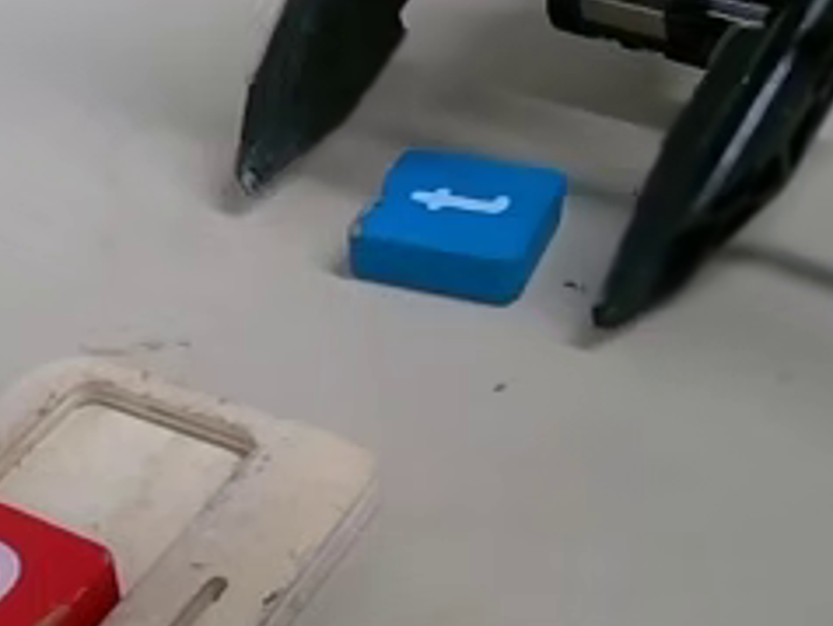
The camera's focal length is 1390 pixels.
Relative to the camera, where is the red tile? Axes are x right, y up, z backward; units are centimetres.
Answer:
[-3.3, -1.3, -17.0]
